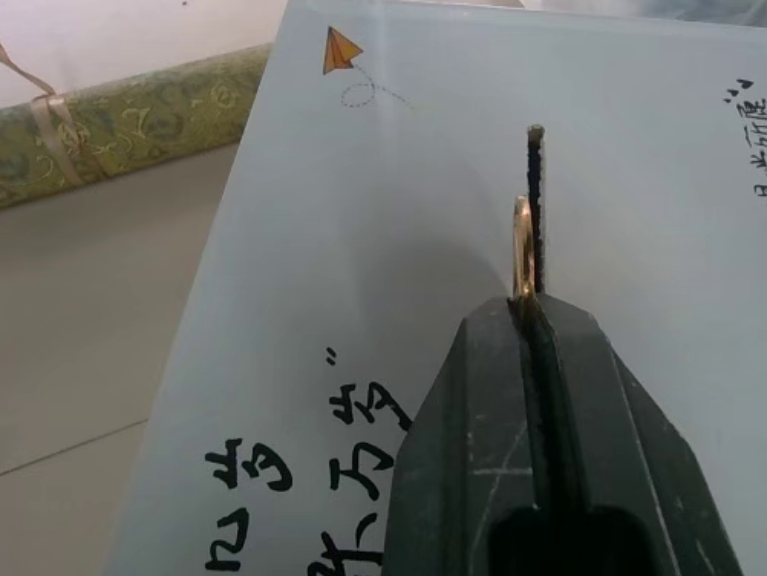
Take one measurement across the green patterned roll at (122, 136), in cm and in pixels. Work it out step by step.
Actual span ≈ 4.2 cm
Edge pixels: (110, 83), (131, 170)
Apparent span = √((131 - 110)² + (170 - 83)²) = 89 px
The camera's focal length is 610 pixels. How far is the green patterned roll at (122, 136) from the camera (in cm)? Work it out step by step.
Depth = focal length · actual span / apparent span = 610 · 4.2 / 89 = 28.8 cm
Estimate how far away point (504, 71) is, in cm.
14.9
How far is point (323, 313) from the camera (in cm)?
11.4
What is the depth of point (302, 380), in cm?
10.7
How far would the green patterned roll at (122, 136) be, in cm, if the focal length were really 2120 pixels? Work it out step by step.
Depth = focal length · actual span / apparent span = 2120 · 4.2 / 89 = 100.0 cm
